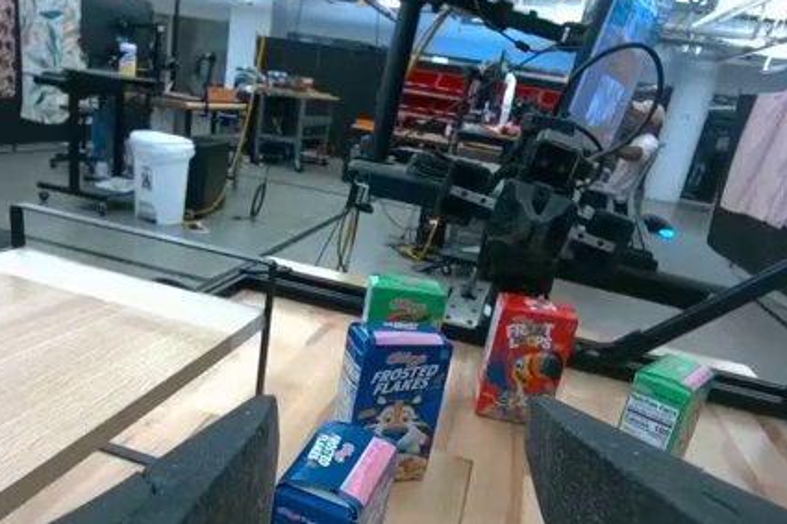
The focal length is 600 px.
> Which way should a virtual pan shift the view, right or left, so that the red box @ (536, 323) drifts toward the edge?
left
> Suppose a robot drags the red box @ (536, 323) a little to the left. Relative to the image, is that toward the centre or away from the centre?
toward the centre
